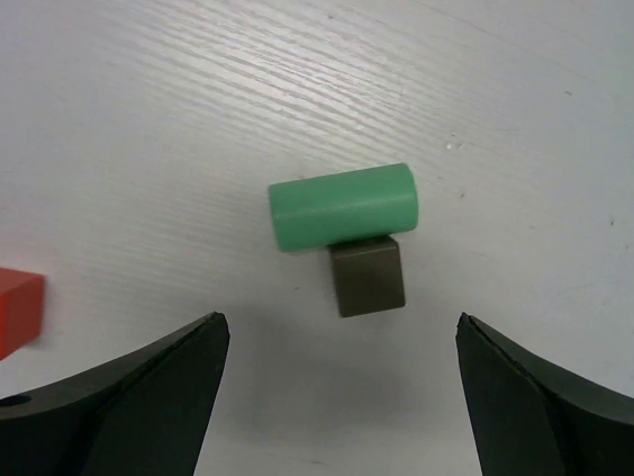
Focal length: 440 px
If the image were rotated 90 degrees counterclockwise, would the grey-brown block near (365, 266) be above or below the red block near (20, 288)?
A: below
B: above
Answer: B
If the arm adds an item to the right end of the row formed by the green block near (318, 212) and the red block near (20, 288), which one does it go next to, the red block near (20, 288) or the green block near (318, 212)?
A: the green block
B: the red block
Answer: A
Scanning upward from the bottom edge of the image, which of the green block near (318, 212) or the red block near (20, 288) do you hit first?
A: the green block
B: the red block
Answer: B
